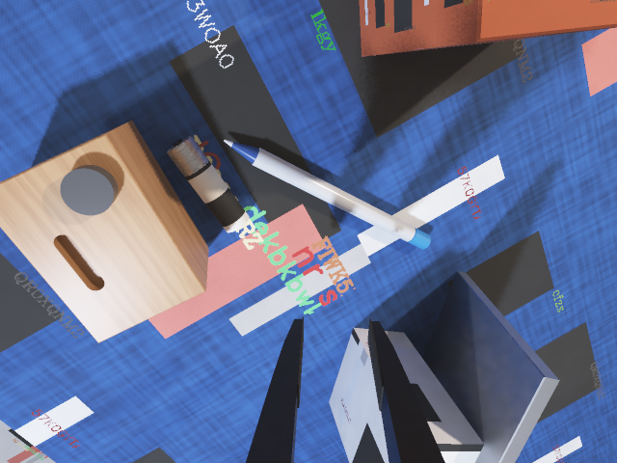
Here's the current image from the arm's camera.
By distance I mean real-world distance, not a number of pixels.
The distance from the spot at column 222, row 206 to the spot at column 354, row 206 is 2.8 in.
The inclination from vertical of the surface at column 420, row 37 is 0 degrees.
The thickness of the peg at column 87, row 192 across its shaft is 0.7 in.
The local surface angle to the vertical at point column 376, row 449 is 0 degrees.
